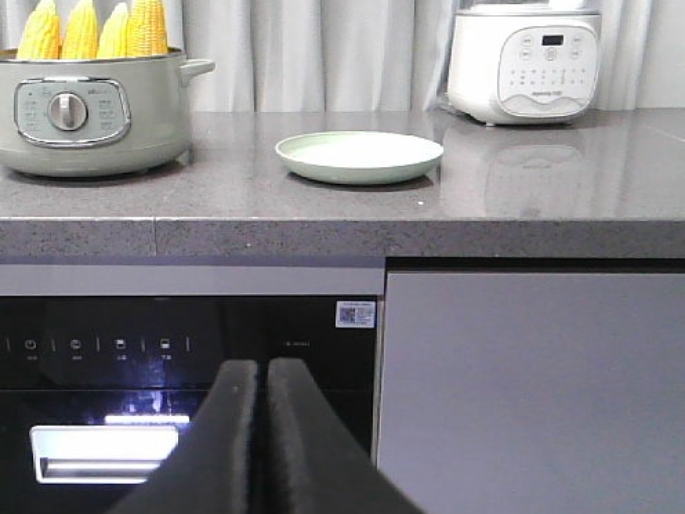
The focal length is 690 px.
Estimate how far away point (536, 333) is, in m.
0.704
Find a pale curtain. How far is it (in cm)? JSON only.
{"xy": [305, 13], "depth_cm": 120.2}
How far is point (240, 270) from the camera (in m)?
0.690
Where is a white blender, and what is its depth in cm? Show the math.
Pixel: (524, 53)
Endpoints: (454, 25), (598, 27)
Apparent span = sqrt((598 - 454)^2 + (27 - 25)^2) = 144 px
Actual span: about 21.0 cm
Depth = focal length * actual span / apparent span = 690 * 21.0 / 144 = 100.6 cm
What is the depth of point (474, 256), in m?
0.662
